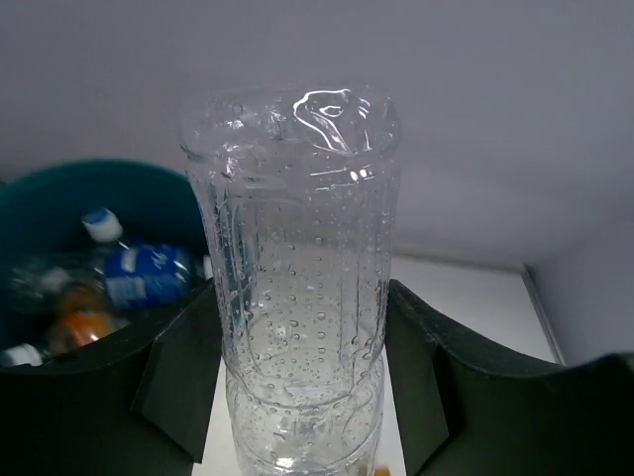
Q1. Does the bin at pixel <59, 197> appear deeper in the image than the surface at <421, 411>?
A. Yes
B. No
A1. A. Yes

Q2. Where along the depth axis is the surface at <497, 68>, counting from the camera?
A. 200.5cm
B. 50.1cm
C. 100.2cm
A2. B. 50.1cm

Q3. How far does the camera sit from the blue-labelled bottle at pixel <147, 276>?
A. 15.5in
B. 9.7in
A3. A. 15.5in

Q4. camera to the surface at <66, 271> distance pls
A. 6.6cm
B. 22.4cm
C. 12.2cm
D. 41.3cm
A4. D. 41.3cm

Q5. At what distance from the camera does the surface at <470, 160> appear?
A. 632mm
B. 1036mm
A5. A. 632mm

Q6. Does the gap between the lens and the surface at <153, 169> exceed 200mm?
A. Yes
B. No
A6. A. Yes

